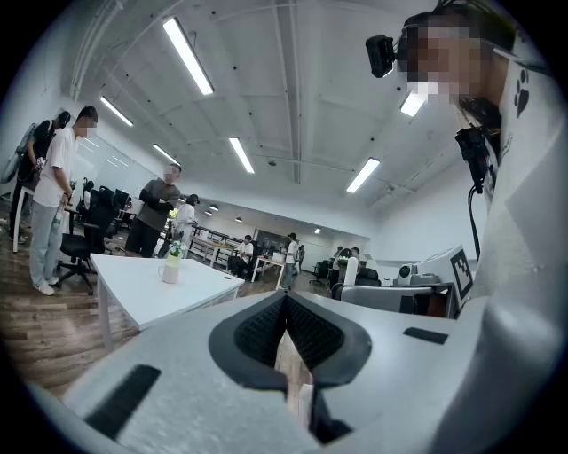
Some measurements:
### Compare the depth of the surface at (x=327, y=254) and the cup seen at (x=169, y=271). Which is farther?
The surface at (x=327, y=254).

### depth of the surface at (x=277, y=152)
Roughly 339.2 centimeters.

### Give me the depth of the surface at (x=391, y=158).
Roughly 217.6 centimeters.

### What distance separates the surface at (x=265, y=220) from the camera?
Roughly 555.3 centimeters.

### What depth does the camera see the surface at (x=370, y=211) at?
Roughly 391.1 centimeters.

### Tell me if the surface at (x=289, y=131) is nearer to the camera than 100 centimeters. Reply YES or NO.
NO.

